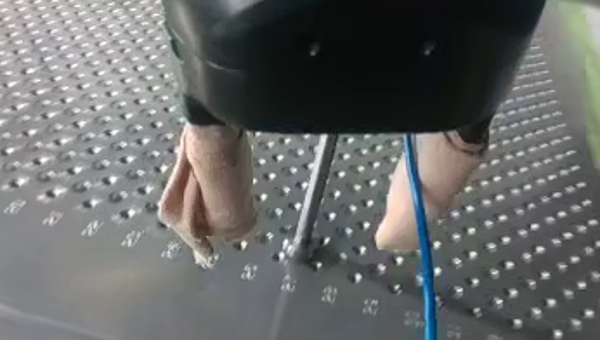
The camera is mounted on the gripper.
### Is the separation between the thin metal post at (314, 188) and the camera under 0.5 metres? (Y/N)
Y.

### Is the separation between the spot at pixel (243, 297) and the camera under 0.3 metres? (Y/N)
Y.

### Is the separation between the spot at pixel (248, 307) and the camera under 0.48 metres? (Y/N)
Y.

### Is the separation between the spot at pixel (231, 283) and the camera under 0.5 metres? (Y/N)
Y.

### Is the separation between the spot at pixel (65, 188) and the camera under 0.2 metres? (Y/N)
N.

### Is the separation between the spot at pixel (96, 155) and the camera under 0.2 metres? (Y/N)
N.

